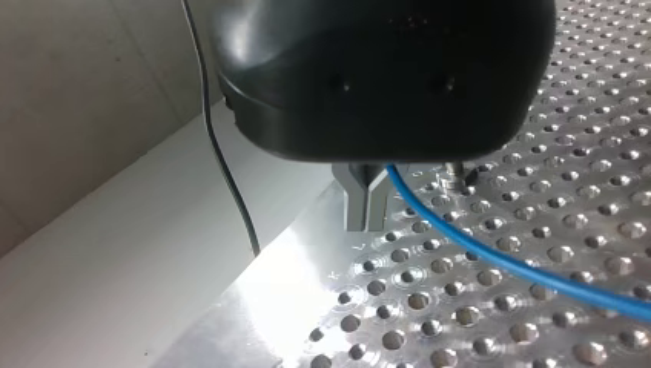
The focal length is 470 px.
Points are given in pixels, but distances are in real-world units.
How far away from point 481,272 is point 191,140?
2320 mm

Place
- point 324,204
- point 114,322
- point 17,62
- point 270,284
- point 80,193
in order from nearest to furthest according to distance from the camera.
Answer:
point 270,284, point 324,204, point 114,322, point 17,62, point 80,193

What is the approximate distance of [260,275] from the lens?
0.746ft

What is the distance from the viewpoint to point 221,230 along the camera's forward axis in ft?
5.188

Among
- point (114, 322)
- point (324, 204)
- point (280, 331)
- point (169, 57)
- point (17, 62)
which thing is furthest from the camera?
point (169, 57)

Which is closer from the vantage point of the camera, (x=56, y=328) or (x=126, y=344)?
(x=126, y=344)

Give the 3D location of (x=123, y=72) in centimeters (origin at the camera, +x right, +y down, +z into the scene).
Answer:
(-98.0, -59.6, 221.7)

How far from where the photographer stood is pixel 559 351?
15.0 cm

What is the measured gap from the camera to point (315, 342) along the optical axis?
18.4 centimetres

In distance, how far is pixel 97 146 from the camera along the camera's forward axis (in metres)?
2.194

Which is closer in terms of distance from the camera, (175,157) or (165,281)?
(165,281)

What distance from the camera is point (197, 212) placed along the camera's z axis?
5.718 ft

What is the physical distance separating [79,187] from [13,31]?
0.704 meters

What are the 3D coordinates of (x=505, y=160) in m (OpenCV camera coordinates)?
(0.090, -0.020, 0.241)

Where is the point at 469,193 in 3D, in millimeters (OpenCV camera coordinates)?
(68, -2, 229)

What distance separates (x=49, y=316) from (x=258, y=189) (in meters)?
0.794

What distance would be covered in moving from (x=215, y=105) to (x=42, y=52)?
2.954 ft

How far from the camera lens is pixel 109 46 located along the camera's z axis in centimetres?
214.2

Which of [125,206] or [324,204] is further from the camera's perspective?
[125,206]

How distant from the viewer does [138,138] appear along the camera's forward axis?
2346 mm

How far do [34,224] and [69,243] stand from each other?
0.310m

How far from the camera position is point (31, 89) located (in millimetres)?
1930

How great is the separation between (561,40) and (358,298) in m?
0.253
